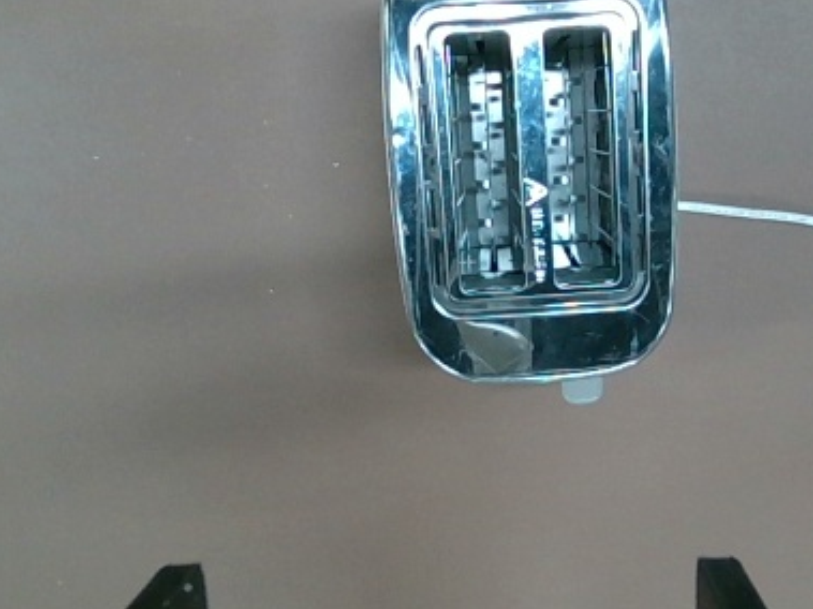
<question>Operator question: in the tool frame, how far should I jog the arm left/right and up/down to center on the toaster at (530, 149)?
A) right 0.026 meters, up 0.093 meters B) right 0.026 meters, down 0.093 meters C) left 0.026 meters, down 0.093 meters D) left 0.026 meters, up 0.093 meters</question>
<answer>A)</answer>
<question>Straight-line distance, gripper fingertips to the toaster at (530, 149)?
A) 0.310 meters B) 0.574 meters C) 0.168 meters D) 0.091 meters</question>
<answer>A)</answer>
